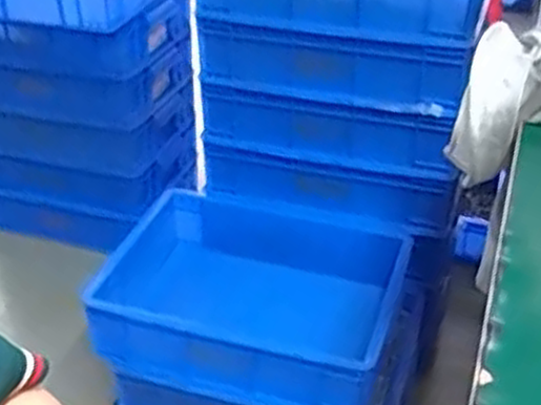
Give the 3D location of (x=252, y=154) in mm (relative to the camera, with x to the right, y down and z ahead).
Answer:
(-28, -74, 1265)

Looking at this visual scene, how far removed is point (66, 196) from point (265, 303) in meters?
0.590

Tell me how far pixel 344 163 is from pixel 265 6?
0.260 m

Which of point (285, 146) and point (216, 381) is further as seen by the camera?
point (285, 146)

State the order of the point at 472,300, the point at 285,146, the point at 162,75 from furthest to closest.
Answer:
the point at 162,75
the point at 472,300
the point at 285,146

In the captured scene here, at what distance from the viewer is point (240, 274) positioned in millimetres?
1289

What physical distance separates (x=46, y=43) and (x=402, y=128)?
0.665 m

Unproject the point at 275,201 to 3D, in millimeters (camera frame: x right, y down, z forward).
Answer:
(8, -1, 1287)

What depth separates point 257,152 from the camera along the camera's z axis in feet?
4.132

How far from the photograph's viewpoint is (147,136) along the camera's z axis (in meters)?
1.567

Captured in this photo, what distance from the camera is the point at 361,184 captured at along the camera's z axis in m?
1.221

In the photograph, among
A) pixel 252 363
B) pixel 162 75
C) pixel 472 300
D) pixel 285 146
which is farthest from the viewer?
pixel 162 75

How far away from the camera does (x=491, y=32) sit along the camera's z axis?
656 millimetres

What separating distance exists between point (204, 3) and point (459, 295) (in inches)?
26.87

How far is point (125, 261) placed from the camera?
3.977ft

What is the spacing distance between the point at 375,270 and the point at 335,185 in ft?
0.484

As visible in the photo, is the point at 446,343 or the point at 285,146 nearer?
the point at 285,146

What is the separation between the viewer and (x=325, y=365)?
102.8 cm

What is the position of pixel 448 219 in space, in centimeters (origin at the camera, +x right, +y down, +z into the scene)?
(26.3, 2.6, 120.1)

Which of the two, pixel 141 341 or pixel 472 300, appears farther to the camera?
pixel 472 300

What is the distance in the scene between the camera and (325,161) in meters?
1.226

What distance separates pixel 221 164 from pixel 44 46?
1.352 feet

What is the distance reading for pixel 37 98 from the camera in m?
1.487
